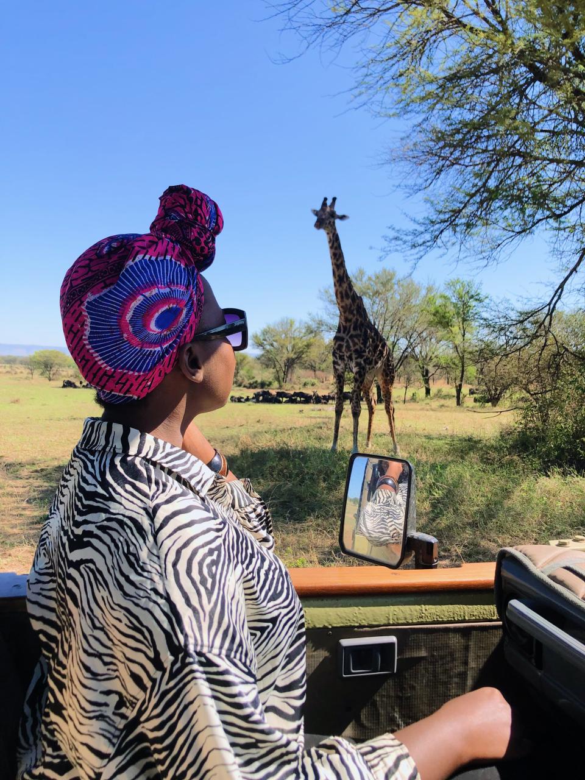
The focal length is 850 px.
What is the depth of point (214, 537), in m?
1.27
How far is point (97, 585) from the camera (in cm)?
123.8
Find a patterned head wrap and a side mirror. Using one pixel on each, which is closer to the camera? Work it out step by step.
Patterned head wrap: at (141, 297), depth ≈ 134.3 cm
Side mirror: at (383, 513), depth ≈ 187.5 cm
Depths: 134.3 < 187.5
Closer: patterned head wrap
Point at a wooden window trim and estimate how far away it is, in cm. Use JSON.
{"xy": [390, 579], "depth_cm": 177.2}
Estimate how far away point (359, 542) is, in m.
1.90
